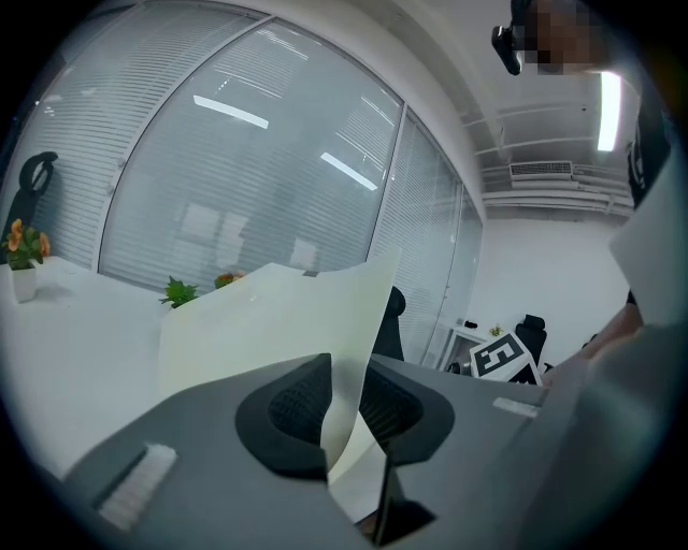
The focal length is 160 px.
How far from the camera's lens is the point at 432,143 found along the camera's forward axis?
1032 mm

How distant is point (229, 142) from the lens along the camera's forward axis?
1.313 ft

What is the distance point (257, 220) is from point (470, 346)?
2.09m

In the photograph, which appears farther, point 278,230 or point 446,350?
point 446,350

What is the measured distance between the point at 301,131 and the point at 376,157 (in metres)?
0.42

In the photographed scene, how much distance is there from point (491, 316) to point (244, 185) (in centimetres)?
228.3

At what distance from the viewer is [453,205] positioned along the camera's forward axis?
127.7 cm

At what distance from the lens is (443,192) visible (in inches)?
45.87

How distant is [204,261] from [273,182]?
36.9cm

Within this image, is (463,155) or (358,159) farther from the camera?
(463,155)

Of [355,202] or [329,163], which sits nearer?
[329,163]

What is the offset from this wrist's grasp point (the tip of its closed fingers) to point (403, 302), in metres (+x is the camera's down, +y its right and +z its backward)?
(0.093, 0.297, -0.670)

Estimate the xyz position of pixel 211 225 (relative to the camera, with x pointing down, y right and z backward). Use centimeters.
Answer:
(-16.0, -43.4, -43.2)

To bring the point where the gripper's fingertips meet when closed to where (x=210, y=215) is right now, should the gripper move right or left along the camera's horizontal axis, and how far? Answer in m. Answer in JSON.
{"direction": "left", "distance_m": 0.445}

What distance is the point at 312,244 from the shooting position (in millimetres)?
645

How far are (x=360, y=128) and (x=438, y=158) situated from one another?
33.97 inches

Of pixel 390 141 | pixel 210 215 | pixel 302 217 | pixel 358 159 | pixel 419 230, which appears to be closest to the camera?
pixel 210 215

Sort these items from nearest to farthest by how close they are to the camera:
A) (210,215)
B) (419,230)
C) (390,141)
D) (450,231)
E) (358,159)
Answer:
(210,215) < (358,159) < (390,141) < (419,230) < (450,231)

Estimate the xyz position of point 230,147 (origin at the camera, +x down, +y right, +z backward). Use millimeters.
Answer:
(-441, -394, -408)

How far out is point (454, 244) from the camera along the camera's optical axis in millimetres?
1317

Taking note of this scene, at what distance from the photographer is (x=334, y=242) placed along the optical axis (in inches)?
27.55

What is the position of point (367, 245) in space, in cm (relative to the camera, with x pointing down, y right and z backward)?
(-14.1, 11.9, -79.4)

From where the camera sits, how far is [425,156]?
0.99 m

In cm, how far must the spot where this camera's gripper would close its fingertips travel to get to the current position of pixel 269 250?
54.4

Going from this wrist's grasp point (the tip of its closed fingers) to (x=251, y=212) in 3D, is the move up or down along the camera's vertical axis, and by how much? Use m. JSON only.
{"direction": "up", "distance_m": 0.268}

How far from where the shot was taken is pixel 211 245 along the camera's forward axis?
443 millimetres

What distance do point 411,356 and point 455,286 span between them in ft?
2.60
